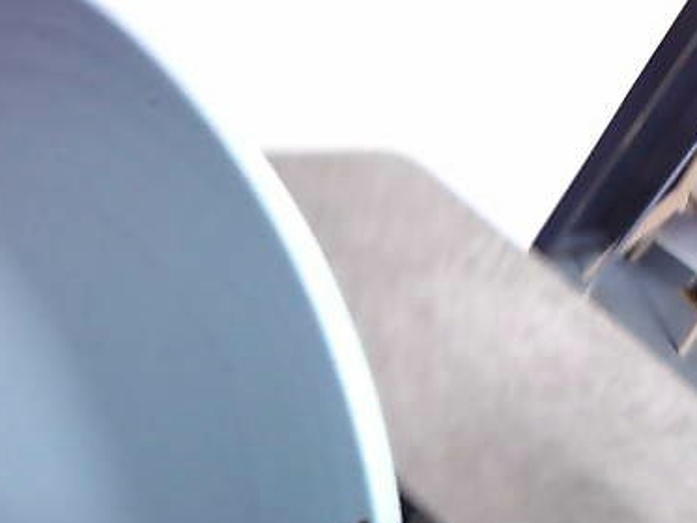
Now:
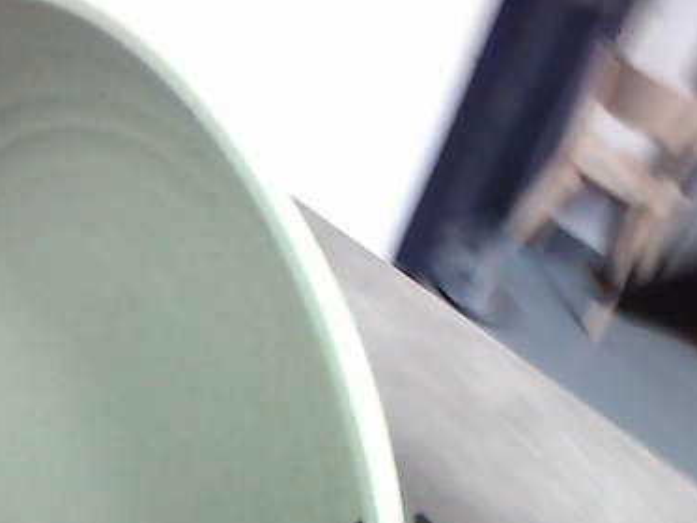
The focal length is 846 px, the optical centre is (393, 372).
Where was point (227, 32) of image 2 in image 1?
[444, 69]
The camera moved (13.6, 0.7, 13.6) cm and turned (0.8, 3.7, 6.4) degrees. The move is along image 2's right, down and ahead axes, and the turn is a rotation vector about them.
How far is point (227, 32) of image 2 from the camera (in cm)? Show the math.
Same point in image 1: (444, 69)
Lens distortion: small
Corrected for the turn = (444, 69) rotated by (-0.8, -3.7, -6.4) degrees = (356, 82)
Parallax in x = 356 - 227 = 129 px
Pixels from centre = 356 - 393 = -37 px
Depth = (focal length · move right - pixels from centre · move ahead) / parallax = (846 · 13.6 - (-37) · 13.6) / 129 = (11505.6 - (-503.2)) / 129 = 12008.8 / 129 = 93.1 cm
